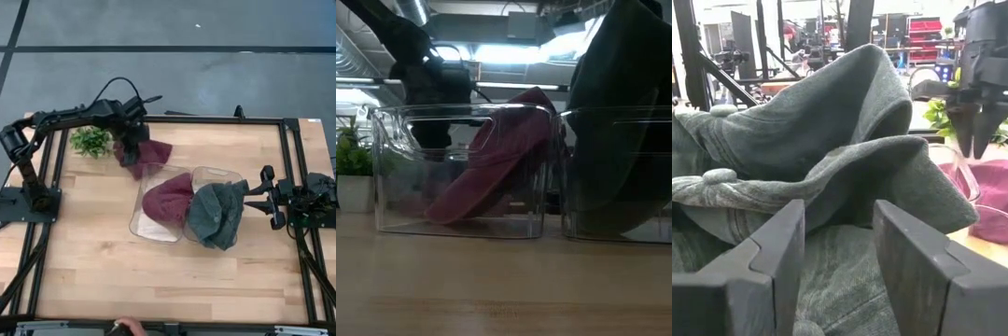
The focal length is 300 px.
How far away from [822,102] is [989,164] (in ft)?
1.176

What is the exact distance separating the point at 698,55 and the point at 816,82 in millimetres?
649

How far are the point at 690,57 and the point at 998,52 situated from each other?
0.645 m

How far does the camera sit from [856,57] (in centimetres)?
18.2

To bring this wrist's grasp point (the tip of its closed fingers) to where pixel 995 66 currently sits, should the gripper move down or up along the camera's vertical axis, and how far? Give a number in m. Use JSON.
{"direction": "up", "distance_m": 0.144}

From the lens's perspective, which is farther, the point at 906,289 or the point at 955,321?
the point at 906,289

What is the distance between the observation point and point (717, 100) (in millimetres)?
796

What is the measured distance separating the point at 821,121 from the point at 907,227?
0.121 meters

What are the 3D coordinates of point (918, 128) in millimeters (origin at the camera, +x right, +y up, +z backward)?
(208, 107, -838)

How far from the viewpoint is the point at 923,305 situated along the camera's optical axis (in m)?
0.071

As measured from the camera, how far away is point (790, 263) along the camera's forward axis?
0.075 m

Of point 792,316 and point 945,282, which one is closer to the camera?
point 945,282

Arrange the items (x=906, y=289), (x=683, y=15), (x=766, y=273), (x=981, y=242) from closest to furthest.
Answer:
(x=766, y=273)
(x=906, y=289)
(x=981, y=242)
(x=683, y=15)

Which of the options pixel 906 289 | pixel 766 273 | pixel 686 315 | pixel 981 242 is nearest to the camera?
pixel 686 315

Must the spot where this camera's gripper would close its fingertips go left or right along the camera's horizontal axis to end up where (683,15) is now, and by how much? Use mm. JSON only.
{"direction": "left", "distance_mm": 356}

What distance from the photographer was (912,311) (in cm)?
7.7

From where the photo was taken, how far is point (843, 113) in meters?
0.190

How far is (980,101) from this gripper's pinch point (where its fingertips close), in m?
0.391

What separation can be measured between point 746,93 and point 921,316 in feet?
2.502

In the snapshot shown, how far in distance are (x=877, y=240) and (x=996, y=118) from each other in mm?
399

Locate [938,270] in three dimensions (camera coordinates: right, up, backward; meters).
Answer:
(0.020, -0.021, -0.064)

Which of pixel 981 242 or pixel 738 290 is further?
pixel 981 242

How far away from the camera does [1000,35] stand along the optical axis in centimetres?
41.4

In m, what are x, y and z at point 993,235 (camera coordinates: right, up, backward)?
(0.198, -0.088, -0.413)

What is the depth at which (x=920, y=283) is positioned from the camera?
7.2 cm

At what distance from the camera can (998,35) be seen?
0.415m

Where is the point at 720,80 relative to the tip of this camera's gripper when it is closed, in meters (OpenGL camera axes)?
(-0.300, 0.237, -0.621)
